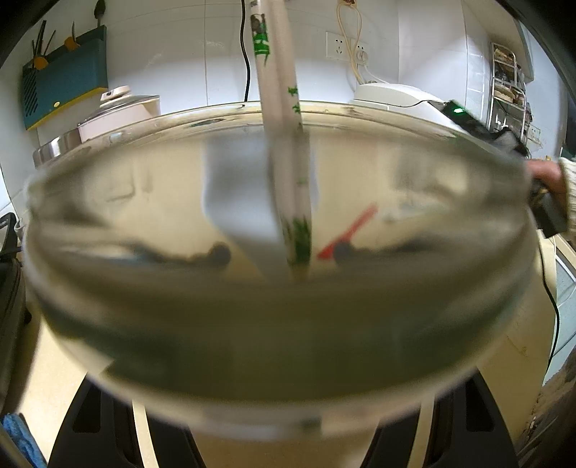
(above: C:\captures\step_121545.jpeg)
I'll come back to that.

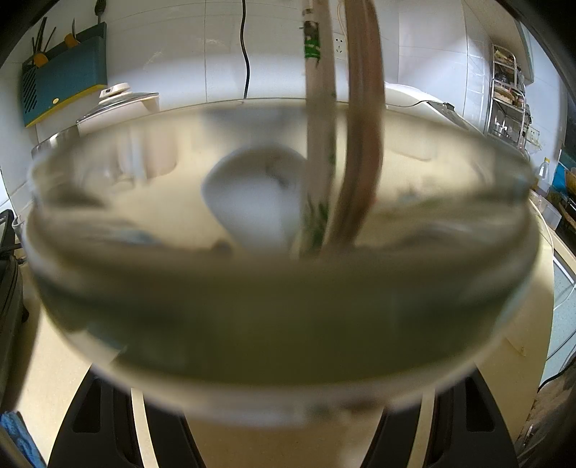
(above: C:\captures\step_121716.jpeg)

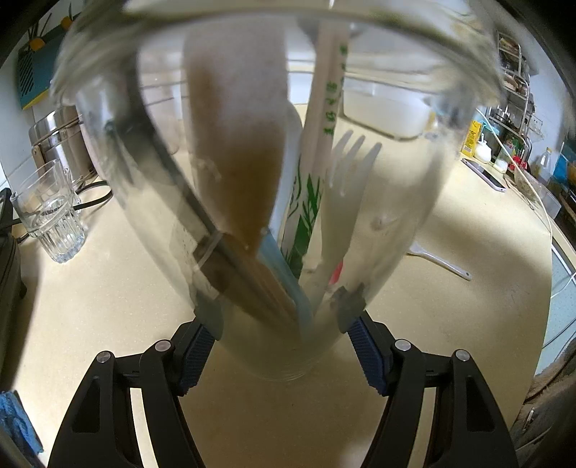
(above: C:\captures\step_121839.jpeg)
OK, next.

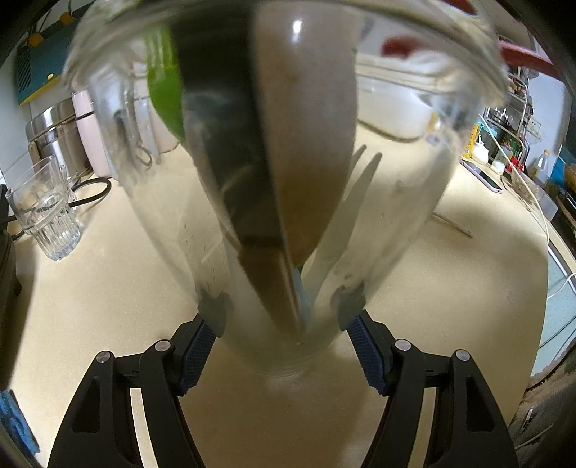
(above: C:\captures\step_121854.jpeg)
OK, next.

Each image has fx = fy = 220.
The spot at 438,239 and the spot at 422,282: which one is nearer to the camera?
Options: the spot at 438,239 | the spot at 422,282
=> the spot at 422,282
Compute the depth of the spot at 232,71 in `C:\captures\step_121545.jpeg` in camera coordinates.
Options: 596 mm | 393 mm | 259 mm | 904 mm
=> 393 mm
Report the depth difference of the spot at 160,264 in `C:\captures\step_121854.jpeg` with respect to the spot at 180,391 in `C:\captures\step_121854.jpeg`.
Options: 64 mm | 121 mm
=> 121 mm
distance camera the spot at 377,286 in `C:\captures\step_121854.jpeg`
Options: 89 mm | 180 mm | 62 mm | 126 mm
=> 180 mm
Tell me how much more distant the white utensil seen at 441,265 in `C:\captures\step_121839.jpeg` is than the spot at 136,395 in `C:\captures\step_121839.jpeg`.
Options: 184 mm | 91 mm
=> 91 mm
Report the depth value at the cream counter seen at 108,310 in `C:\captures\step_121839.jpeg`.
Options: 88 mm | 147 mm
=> 147 mm
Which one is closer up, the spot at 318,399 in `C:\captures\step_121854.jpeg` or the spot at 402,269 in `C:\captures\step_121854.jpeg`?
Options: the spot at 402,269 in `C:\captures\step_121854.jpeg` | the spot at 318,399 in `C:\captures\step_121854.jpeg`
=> the spot at 318,399 in `C:\captures\step_121854.jpeg`
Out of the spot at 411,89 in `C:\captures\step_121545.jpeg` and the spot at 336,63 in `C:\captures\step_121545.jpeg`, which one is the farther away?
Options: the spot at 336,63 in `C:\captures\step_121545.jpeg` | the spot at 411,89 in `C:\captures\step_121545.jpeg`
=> the spot at 336,63 in `C:\captures\step_121545.jpeg`
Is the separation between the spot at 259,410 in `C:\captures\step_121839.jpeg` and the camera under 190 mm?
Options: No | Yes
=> Yes
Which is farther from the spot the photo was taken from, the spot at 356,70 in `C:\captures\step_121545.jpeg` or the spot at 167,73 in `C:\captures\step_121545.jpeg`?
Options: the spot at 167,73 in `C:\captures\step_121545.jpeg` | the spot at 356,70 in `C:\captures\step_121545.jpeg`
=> the spot at 356,70 in `C:\captures\step_121545.jpeg`
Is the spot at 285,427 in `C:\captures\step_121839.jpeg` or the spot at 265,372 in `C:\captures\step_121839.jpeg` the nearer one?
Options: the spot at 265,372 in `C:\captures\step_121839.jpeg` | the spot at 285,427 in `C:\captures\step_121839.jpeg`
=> the spot at 285,427 in `C:\captures\step_121839.jpeg`
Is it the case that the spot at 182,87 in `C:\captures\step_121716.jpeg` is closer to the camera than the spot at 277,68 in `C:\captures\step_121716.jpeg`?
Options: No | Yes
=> Yes
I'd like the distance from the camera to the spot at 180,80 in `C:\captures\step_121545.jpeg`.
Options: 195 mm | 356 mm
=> 356 mm
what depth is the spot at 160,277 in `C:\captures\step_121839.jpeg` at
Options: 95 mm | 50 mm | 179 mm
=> 179 mm
